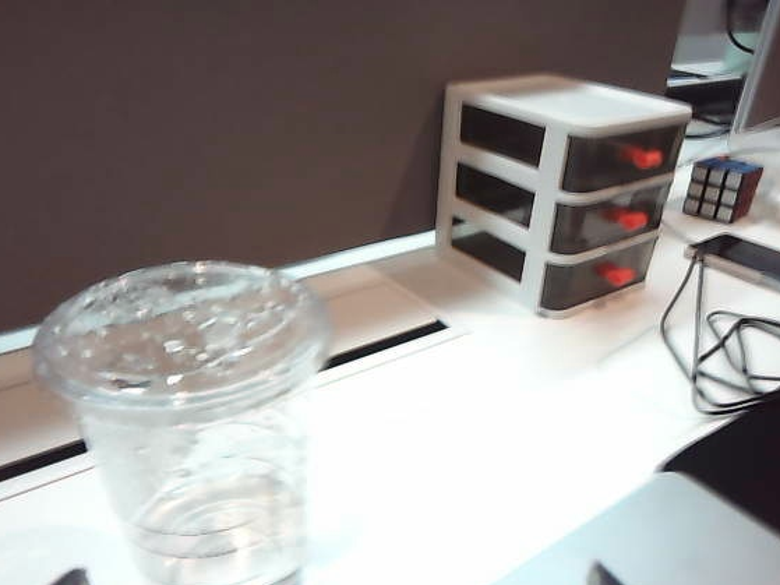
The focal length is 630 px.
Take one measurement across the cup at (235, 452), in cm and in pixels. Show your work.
True size: about 14.5 cm
Endpoints: (143, 269), (299, 580)
Size in the image = sqrt((299 - 143)^2 + (580 - 269)^2) = 348 px
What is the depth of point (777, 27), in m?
0.79
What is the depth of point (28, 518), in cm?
32.5
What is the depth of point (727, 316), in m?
0.54
